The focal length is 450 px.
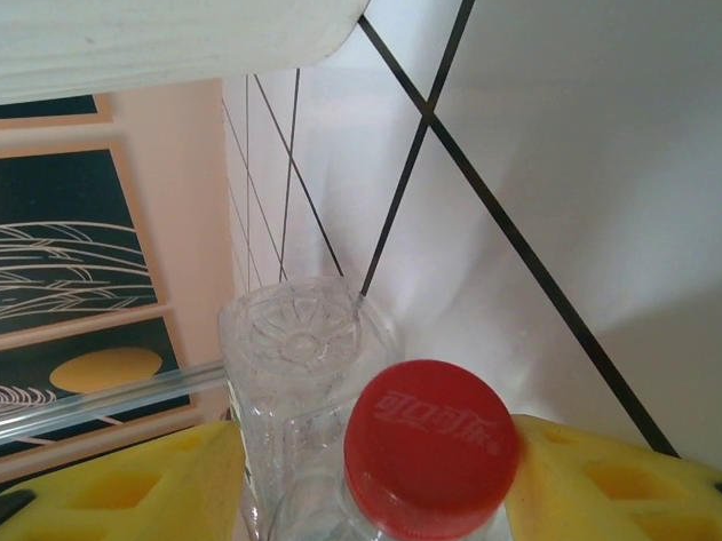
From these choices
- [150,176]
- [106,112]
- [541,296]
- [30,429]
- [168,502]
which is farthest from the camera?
[30,429]

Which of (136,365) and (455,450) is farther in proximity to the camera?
(136,365)

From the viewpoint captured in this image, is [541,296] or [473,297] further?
[473,297]

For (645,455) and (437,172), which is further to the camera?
(437,172)

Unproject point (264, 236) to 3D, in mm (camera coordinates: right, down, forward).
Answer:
(-77, -27, 362)

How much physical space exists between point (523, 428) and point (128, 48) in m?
0.132

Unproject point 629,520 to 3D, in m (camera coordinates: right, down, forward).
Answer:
(0.033, 0.031, 0.055)

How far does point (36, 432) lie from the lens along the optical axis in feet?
2.700

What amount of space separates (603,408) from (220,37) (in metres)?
0.132

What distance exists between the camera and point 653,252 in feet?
0.221

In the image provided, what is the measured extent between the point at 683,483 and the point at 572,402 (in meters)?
0.027

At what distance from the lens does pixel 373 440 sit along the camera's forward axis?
0.079 metres

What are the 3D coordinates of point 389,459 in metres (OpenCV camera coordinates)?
(0.005, 0.032, 0.077)

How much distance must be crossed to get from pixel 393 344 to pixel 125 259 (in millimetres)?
555

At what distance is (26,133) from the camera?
16.60 inches

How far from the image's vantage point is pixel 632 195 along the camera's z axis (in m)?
0.069

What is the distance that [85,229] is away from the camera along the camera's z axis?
0.539m

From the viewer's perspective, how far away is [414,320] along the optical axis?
145 mm

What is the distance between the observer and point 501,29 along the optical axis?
8.7cm

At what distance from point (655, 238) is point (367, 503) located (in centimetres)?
6.3

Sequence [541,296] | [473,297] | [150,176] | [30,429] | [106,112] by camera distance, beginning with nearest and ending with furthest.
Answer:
[541,296], [473,297], [106,112], [150,176], [30,429]

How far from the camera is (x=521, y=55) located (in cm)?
8.4

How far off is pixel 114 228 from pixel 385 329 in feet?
1.653
